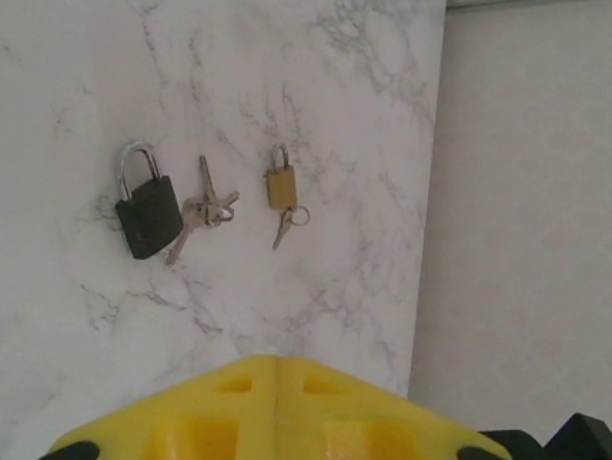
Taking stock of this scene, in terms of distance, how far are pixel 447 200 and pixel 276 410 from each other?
74.3 cm

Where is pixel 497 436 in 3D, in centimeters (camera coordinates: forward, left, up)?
(15.0, -5.0, -5.4)

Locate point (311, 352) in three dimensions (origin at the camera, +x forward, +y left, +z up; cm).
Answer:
(44.4, -0.4, -9.6)

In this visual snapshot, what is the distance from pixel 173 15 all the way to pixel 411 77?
1.399ft

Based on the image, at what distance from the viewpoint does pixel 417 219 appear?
705 millimetres

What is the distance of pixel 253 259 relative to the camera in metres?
0.355

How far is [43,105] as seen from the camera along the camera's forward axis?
0.207 m

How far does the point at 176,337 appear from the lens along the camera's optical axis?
291 mm

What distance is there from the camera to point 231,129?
1.061ft

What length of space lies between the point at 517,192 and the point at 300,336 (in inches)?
17.70

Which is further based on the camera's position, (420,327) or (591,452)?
(420,327)

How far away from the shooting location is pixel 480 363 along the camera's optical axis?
0.738 metres

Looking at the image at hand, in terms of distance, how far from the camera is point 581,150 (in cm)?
72.7

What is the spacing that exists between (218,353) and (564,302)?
533mm

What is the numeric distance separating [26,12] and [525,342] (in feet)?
2.239

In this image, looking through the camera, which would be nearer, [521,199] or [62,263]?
[62,263]

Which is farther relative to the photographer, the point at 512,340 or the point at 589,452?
the point at 512,340

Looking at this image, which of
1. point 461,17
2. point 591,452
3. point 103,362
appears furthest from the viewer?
point 461,17

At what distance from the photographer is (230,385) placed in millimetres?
81

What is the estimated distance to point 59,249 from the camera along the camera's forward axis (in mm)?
219

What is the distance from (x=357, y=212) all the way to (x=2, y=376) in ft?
1.187

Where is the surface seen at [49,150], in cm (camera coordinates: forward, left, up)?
(21.1, 10.0, 3.1)

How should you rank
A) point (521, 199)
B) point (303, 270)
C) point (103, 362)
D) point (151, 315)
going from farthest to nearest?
1. point (521, 199)
2. point (303, 270)
3. point (151, 315)
4. point (103, 362)
